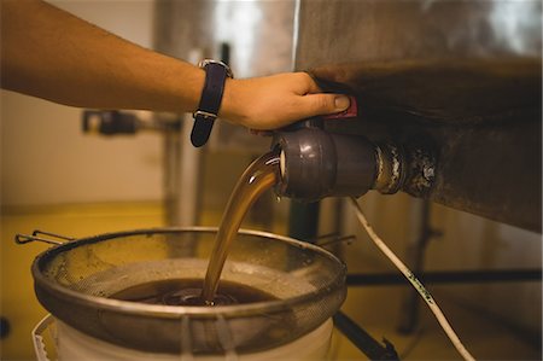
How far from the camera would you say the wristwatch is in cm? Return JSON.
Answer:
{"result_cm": 67.0}
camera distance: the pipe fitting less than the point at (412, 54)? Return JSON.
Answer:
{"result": false}
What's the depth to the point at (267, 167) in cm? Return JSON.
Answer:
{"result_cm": 62.3}
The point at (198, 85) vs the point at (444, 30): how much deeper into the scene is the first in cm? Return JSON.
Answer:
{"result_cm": 18.7}
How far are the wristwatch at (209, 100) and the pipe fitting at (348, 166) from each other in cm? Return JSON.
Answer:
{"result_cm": 16.6}
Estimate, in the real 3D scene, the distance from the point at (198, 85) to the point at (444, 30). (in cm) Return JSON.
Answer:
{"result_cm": 28.0}
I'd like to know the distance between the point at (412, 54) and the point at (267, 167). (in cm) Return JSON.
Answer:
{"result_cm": 18.9}
